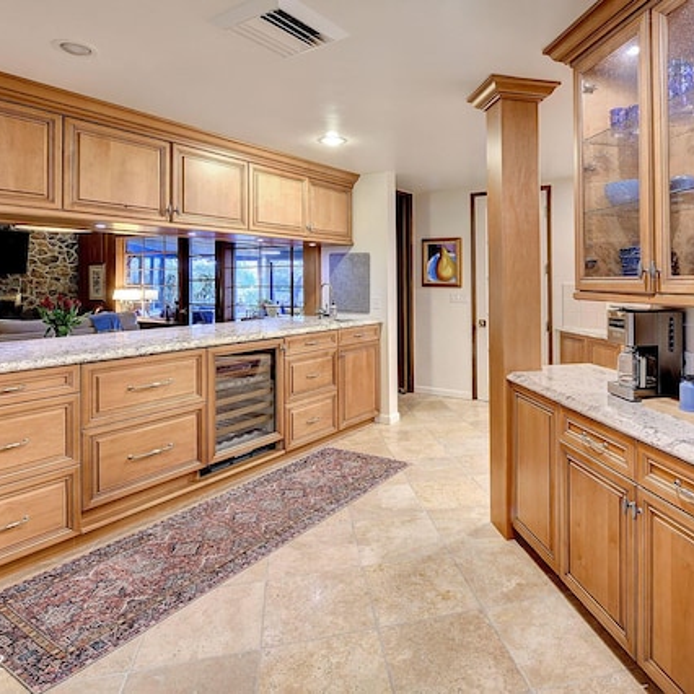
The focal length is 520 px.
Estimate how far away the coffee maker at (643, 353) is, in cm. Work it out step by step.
Edge pixels: (637, 308), (637, 400)
Actual span: about 35.4 cm
Apparent span = 400 - 308 = 92 px
Distance from the camera = focal length * actual span / apparent span = 520 * 35.4 / 92 = 200.1 cm
